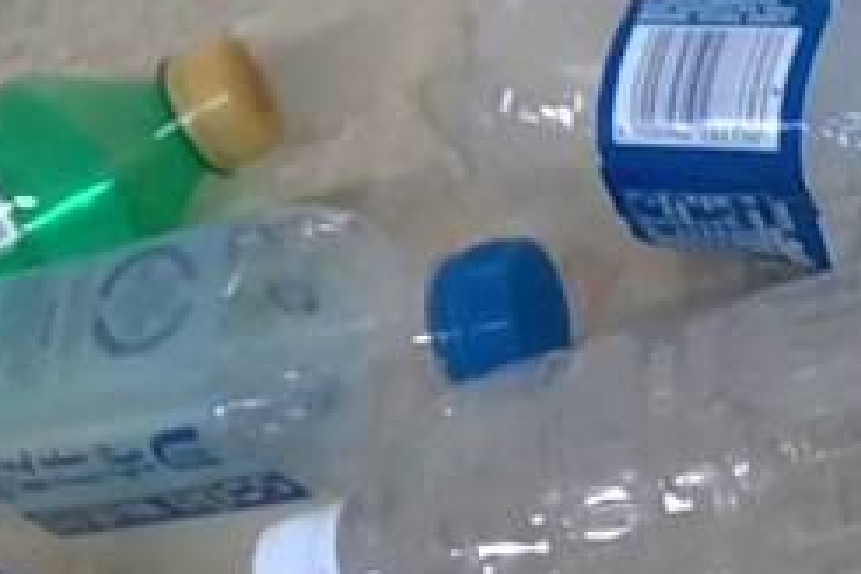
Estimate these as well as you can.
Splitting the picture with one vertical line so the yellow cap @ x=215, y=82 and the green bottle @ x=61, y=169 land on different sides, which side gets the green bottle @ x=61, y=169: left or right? left
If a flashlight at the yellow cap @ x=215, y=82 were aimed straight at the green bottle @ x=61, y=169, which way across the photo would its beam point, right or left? left
